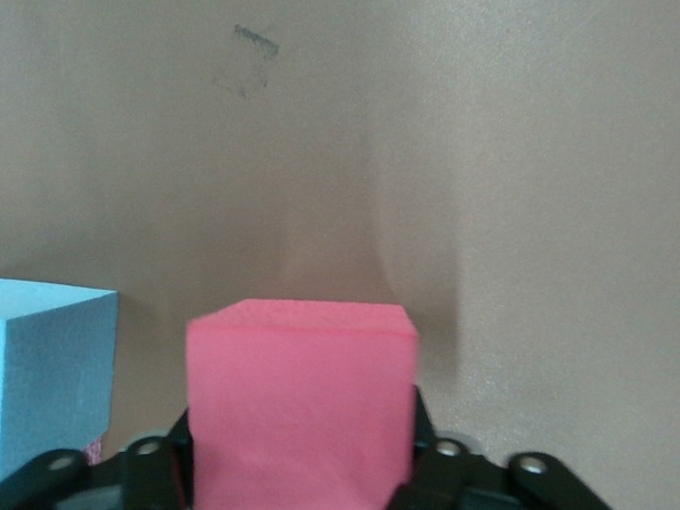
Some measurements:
Between the light blue block at 38,374 and the red block at 300,398, the distance is 8.9 cm.
The front-to-back separation from the red block at 300,398 back to the light blue block at 38,374 is 2.6 cm.
As far as I can tell, pixel 110,216 is 18.0 cm from the camera.
Pixel 127,403 sits 18.2 cm from the camera.
